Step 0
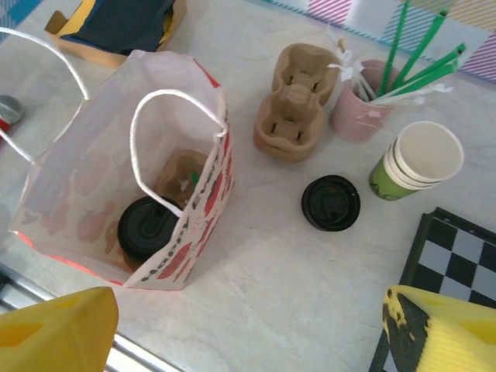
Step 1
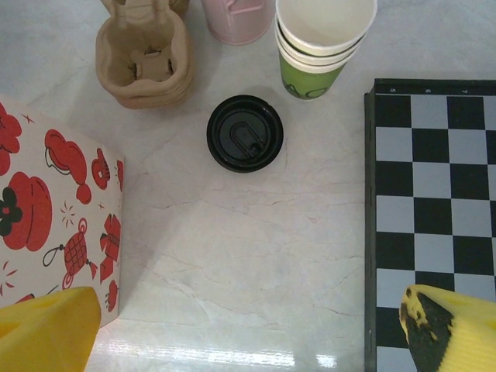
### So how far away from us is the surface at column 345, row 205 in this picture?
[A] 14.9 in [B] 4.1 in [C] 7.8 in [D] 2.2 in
[A]

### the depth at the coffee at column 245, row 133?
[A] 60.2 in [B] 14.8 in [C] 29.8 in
[B]

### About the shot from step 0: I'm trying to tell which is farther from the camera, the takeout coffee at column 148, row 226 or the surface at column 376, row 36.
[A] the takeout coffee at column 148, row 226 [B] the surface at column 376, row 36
[B]

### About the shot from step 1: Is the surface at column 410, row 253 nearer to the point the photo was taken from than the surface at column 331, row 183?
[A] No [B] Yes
[B]

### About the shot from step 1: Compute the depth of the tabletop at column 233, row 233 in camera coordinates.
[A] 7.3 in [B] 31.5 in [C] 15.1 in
[C]

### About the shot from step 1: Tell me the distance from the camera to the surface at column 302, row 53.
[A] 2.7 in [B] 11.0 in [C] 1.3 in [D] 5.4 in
[B]

